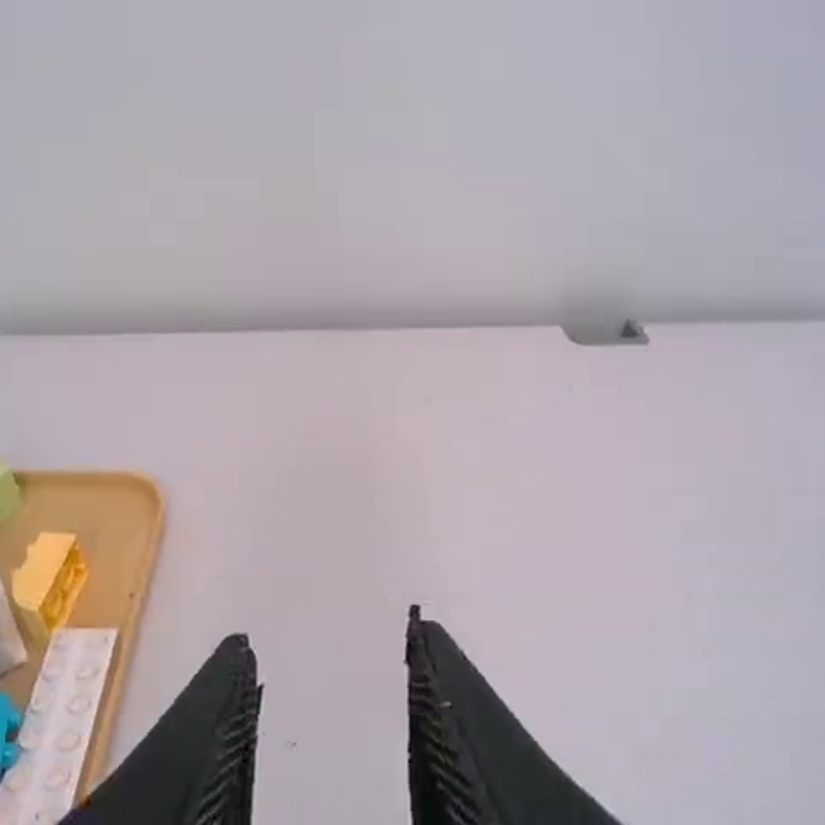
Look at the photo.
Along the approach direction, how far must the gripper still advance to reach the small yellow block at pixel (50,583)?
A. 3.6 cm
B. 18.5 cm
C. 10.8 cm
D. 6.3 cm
B.
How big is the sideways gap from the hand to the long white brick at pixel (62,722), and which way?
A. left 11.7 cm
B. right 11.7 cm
A.
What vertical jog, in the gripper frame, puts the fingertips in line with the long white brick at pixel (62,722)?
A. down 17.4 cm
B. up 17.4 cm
A.
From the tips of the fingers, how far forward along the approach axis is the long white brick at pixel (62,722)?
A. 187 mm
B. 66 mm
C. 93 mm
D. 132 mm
D.
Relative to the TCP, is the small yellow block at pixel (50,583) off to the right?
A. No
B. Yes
A.
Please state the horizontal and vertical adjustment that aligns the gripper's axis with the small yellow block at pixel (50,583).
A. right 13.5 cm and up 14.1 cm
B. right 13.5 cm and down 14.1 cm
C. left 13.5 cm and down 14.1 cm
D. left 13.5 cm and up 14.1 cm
C.
